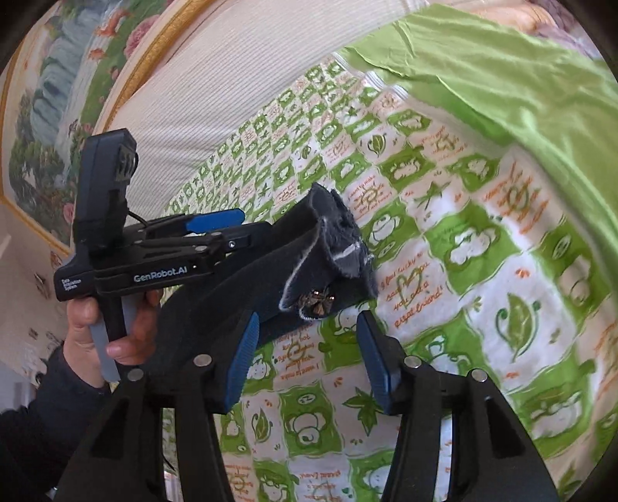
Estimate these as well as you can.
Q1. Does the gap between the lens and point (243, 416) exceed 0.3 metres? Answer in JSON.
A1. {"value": false}

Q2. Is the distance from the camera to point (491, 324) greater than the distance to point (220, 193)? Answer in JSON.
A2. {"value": false}

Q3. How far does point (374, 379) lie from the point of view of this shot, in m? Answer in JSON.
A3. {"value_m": 0.079}

